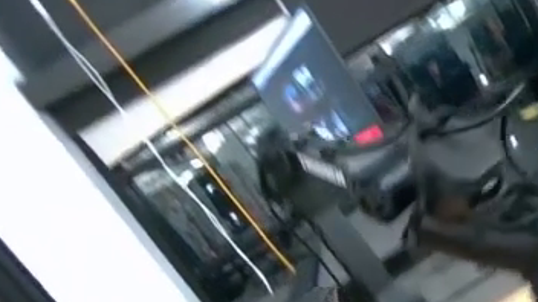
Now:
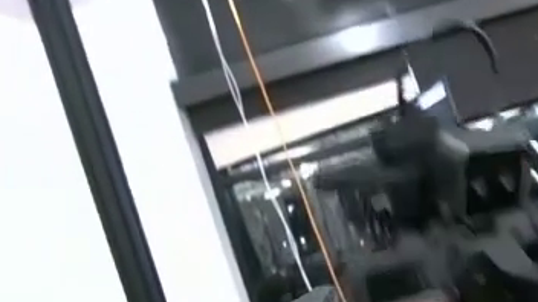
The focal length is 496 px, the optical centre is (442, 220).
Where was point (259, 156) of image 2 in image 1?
[148, 142]
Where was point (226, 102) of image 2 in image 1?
[91, 92]
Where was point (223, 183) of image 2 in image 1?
[122, 181]
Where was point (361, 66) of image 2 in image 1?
[231, 16]
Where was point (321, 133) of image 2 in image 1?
[210, 100]
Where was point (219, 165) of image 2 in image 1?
[109, 162]
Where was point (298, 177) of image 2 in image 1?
[202, 153]
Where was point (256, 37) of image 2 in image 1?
[98, 10]
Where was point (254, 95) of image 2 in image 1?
[120, 76]
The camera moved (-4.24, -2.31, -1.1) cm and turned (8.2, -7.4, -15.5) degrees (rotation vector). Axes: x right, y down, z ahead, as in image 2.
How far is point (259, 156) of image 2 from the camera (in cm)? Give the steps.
Match in image 1: (148, 142)
Lens distortion: small
Corrected for the turn = (148, 142) rotated by (-8.2, 7.4, 15.5) degrees = (252, 154)
Parallax in x = 252 - 259 = -7 px, too small to triangulate
Estimated depth ≈ 366.8 cm
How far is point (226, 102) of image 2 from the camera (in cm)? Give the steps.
Match in image 1: (91, 92)
Lens distortion: small
Corrected for the turn = (91, 92) rotated by (-8.2, 7.4, 15.5) degrees = (221, 100)
Parallax in x = 221 - 226 = -5 px, too small to triangulate
Estimated depth ≈ 360.0 cm
